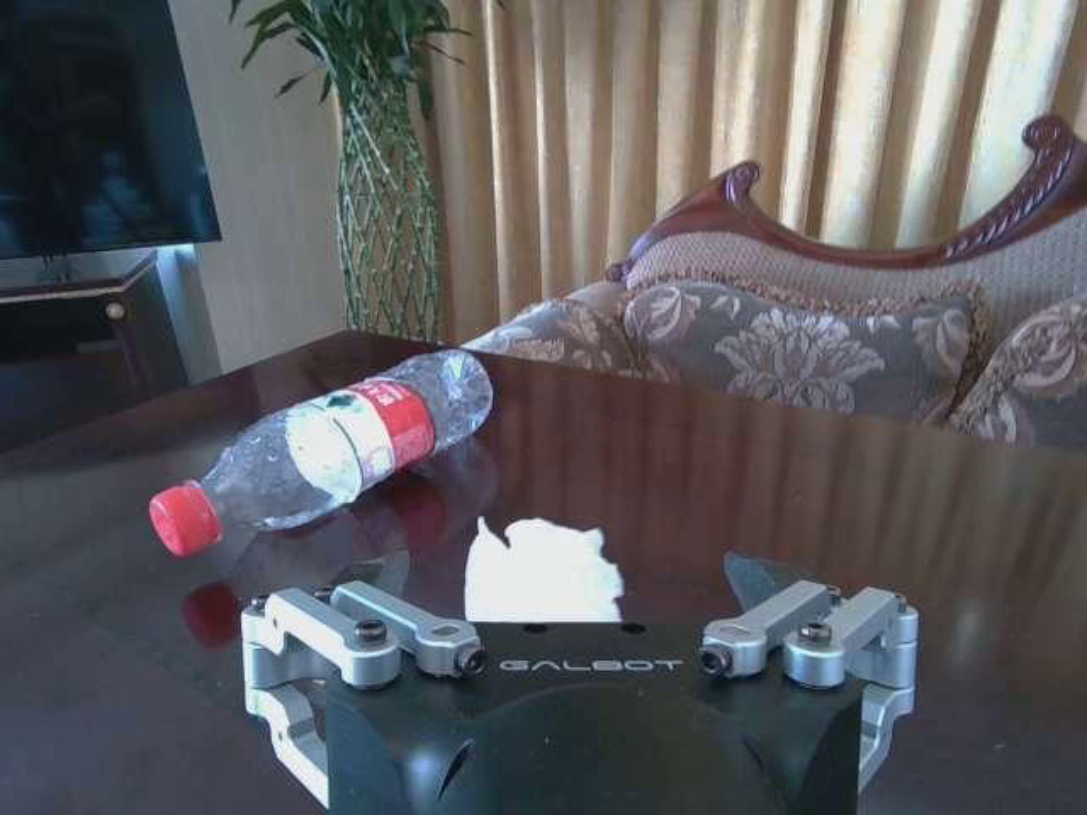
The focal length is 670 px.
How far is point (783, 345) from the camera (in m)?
1.349
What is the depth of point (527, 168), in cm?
244.7
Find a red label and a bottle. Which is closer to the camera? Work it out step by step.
Red label: at (401, 408), depth: about 37.9 cm
Bottle: at (303, 462), depth: about 34.2 cm
Depths: 34.2 < 37.9
Closer to the camera: bottle
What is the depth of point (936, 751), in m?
0.219
